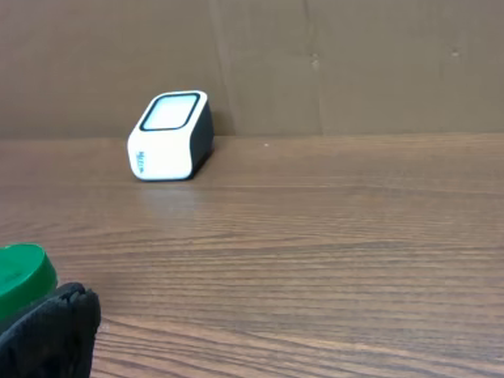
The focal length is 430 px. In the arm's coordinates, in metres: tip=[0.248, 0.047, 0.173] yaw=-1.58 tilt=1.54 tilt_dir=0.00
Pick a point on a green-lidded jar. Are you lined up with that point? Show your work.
Green-lidded jar: pixel (9, 276)
Spot straight below the gripper: below the image
Offset right in the image ≈ -0.222 m
Offset up in the image ≈ 0.147 m
Image right, in the arm's axes = (cos(yaw), sin(yaw)) = (cos(-1.58), sin(-1.58)) = (-0.009, -1.000)
Image up, in the arm's axes = (-sin(yaw), cos(yaw)) = (1.000, -0.009)
Move = offset right * image right + offset up * image up = -0.222 * (-0.009, -1.000) + 0.147 * (1.000, -0.009) = (0.149, 0.221) m
Goal = tip + move = (0.248, 0.047) + (0.149, 0.221) = (0.397, 0.268) m
Length of the move = sqrt(0.149^2 + 0.221^2) = 0.267 m
Lined up (within 0.02 m)? 0.267 >= 0.02, so no
